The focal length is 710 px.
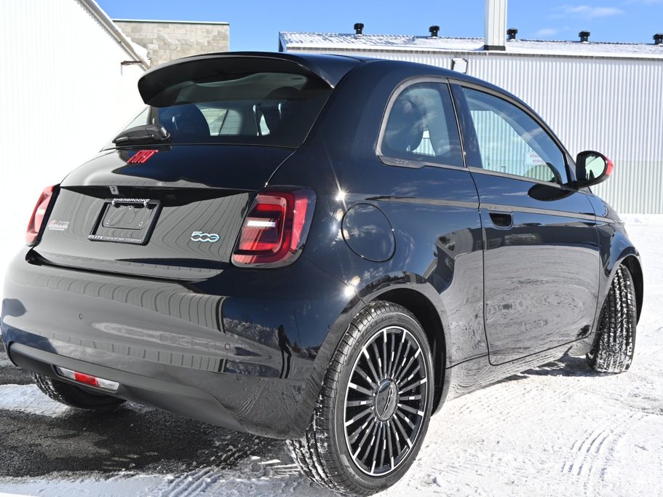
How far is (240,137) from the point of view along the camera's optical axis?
2718mm

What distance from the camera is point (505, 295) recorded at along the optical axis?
330 centimetres

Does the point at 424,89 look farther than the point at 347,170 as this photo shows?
Yes

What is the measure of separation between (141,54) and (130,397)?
31.2 meters

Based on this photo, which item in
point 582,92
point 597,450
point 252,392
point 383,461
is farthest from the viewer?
point 582,92

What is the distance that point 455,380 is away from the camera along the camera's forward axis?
308 centimetres

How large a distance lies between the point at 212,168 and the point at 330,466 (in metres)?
1.14

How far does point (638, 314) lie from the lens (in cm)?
492

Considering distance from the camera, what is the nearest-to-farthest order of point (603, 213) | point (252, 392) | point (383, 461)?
1. point (252, 392)
2. point (383, 461)
3. point (603, 213)

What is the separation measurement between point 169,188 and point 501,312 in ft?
5.37

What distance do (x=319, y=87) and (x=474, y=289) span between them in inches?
43.0

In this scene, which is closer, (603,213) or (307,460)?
(307,460)

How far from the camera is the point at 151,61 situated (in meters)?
34.0

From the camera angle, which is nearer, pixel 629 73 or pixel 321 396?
pixel 321 396

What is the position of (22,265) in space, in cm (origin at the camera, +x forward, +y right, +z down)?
(289, -125, 7)

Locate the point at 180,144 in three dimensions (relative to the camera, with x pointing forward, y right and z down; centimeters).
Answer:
(282, -60, -41)

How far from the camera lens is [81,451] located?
3.08 m

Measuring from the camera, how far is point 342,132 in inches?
106

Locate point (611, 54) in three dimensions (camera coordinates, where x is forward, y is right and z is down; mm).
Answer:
(24333, 9626, -6676)

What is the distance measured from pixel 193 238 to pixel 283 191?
13.8 inches

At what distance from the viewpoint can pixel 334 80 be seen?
9.20 feet

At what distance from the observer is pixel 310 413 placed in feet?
7.92

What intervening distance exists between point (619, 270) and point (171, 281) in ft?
10.7
